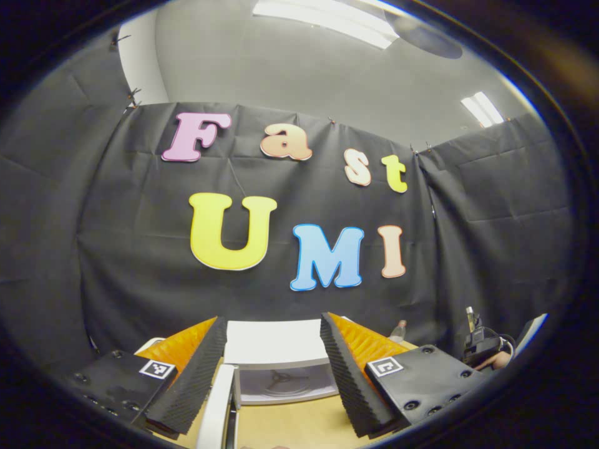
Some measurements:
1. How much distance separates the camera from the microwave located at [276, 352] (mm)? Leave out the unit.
382
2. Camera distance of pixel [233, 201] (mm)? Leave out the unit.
760
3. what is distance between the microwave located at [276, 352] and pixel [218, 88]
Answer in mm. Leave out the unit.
2513
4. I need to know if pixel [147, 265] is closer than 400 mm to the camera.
no
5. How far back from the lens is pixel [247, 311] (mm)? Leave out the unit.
686
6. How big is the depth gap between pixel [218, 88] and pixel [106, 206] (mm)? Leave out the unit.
1068
